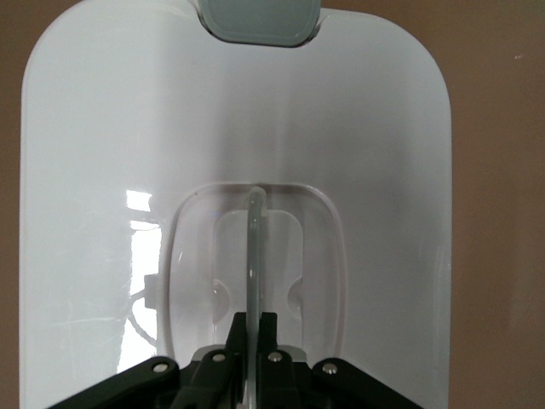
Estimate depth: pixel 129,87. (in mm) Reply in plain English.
201 millimetres.
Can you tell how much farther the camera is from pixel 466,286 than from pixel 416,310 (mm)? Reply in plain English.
Something like 148 millimetres.
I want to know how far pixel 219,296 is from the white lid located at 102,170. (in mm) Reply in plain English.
Just about 107 millimetres.
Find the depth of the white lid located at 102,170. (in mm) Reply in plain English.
The camera is 201 millimetres from the white lid located at 102,170.
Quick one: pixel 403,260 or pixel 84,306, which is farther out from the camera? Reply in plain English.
Pixel 403,260 is deeper.
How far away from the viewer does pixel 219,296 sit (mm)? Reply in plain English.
It's roughly 212 millimetres from the lens.
